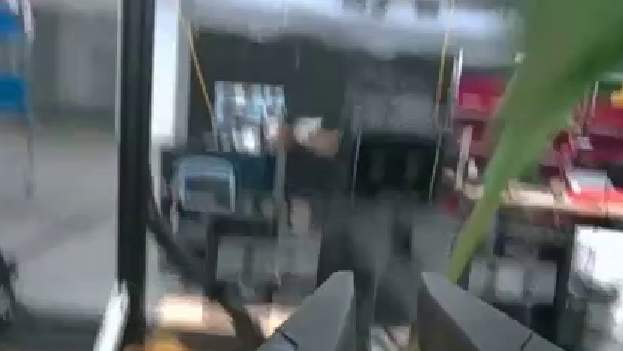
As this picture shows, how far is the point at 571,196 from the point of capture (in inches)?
127.02

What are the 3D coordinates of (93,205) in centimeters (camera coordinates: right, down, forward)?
(-196.0, 27.8, 445.5)

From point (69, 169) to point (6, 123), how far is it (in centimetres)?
62.7

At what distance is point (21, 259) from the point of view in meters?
3.14

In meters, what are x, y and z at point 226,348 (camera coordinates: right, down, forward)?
(-0.138, 0.283, 0.778)

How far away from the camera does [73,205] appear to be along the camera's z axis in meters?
4.38

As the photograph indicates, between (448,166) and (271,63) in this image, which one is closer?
(448,166)

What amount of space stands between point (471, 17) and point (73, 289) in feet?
13.58

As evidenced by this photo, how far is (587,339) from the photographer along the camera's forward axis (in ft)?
7.52

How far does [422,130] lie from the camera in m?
0.25

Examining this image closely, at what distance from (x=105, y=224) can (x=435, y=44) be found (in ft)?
11.22

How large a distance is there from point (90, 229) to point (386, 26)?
3175 millimetres

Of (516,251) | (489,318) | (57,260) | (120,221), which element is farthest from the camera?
(57,260)

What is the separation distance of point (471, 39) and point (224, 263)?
497.1cm

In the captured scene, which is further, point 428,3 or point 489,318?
point 428,3

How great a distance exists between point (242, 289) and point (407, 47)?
4766 millimetres

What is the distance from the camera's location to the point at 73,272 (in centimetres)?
302.4

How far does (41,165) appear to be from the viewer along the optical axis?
458.0 centimetres

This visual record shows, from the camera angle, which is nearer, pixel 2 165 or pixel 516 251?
pixel 516 251

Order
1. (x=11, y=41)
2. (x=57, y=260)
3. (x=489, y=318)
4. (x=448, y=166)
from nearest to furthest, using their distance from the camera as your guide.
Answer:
(x=489, y=318) < (x=448, y=166) < (x=57, y=260) < (x=11, y=41)

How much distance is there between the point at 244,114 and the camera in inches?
117.83

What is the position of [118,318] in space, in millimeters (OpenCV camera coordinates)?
(-288, 216, 727)

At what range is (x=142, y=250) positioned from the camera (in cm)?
74.3
